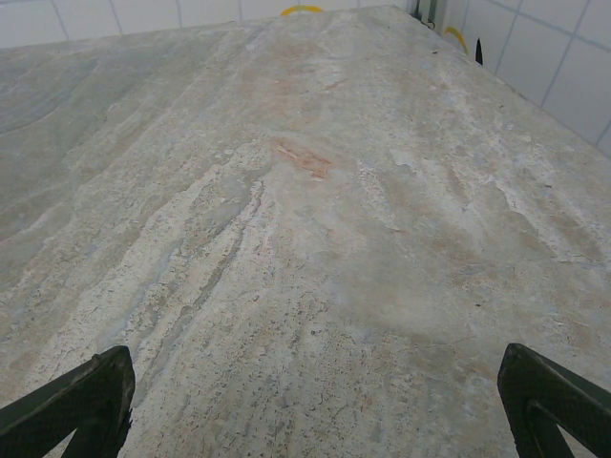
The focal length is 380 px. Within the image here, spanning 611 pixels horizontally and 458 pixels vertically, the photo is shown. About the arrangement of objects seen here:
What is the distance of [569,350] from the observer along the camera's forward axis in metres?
0.142

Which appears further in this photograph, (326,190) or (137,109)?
(137,109)

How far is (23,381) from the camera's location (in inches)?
5.53

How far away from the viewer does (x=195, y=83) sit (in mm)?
322

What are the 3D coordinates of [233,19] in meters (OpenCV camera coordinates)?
(-0.094, -0.262, 0.463)

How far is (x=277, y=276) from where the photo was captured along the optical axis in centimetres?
17.2

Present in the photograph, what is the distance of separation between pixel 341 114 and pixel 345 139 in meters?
0.035

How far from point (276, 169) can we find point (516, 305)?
0.483 ft

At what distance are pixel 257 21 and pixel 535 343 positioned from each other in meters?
0.447

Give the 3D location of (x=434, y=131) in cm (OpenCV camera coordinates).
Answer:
(8.6, -6.7, 25.4)

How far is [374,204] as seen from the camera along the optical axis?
8.02 inches

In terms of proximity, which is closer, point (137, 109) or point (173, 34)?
point (137, 109)

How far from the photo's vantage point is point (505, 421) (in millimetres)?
125

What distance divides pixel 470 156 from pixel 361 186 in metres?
0.075

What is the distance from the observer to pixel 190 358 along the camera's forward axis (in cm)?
14.4

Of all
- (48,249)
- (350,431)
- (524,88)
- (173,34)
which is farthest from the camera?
(173,34)

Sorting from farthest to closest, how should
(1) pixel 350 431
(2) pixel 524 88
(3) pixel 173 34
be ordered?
(3) pixel 173 34, (2) pixel 524 88, (1) pixel 350 431

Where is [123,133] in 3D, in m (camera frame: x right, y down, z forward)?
(-0.134, -0.070, 0.268)

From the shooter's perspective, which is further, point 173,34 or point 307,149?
point 173,34

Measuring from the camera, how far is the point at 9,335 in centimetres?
15.4

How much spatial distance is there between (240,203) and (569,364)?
0.166 meters

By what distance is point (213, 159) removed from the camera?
0.239 metres

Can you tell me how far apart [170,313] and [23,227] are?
0.111 metres
